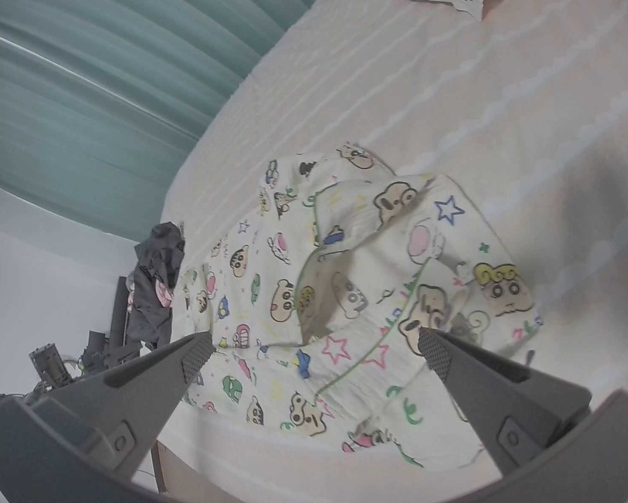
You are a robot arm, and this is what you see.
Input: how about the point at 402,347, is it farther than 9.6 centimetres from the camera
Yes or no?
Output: yes
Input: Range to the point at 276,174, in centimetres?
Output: It's about 30.1 centimetres away.
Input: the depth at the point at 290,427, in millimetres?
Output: Somewhere near 214 millimetres.
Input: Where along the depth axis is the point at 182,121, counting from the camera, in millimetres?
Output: Depth: 1207 millimetres.
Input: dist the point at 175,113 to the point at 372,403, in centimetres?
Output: I get 173.3 centimetres.
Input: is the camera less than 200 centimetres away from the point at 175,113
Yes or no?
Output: yes
